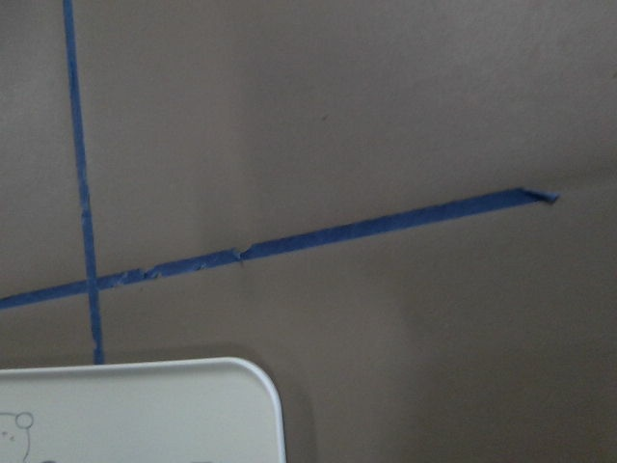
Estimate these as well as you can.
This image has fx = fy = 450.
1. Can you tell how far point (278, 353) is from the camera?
approximately 28.5 cm
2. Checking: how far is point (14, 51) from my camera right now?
approximately 39.4 cm
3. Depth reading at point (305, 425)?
approximately 27.5 cm
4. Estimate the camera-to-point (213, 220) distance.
approximately 31.1 cm
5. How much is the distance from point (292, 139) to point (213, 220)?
approximately 7.9 cm
